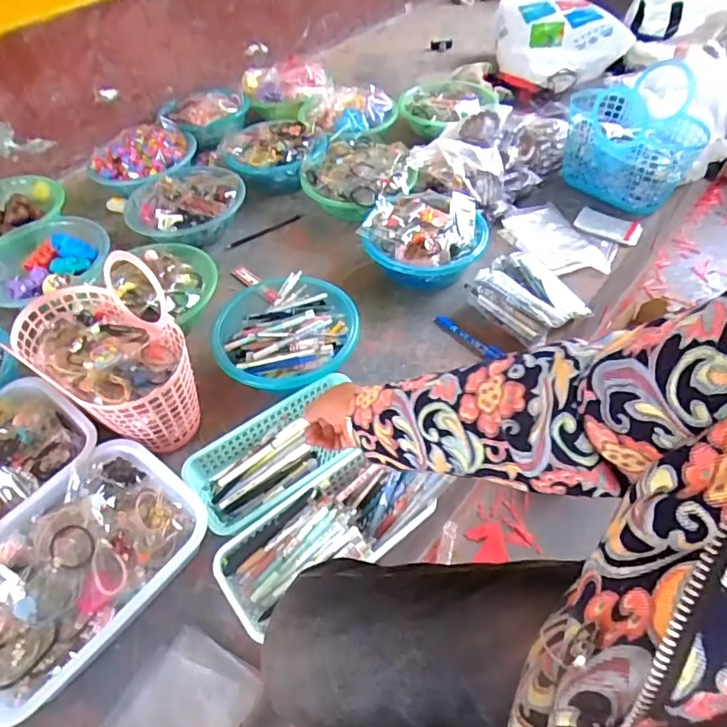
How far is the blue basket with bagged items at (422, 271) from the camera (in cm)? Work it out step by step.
Opposite edges: (357, 233), (490, 237)
Actual span ≈ 24.9 cm
Span in the image = √((490 - 357)² + (237 - 233)²) = 133 px
Focal length ≈ 530 px
Depth = focal length × actual span / span in the image = 530 × 24.9 / 133 = 99.2 cm
